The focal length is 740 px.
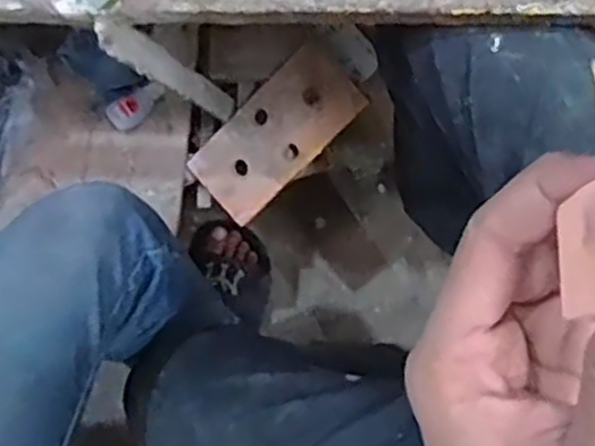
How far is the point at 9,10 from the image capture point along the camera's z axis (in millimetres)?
516

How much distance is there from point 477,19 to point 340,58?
0.287 m

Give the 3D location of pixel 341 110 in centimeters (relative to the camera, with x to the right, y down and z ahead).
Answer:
(4.5, -11.4, 74.3)

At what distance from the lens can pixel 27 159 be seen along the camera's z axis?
840 mm

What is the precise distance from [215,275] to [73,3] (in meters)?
0.587

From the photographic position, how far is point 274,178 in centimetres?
78.5

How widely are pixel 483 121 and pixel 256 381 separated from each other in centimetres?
27.3

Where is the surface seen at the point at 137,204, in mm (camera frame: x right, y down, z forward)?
(-125, -18, 636)

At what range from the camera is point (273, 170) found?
0.784 metres

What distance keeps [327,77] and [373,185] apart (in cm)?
37.2

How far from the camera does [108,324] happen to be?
606 millimetres

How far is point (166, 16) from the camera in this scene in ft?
1.640

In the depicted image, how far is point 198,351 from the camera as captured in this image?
2.214 feet

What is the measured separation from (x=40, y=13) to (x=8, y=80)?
1.062ft

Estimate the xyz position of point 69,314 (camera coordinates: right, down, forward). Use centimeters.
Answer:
(-15.4, 6.1, 56.7)

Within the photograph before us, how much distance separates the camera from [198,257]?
1.069 meters

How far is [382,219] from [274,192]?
13.52 inches

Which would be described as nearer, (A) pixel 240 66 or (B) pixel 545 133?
(B) pixel 545 133

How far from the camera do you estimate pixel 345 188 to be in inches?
43.22
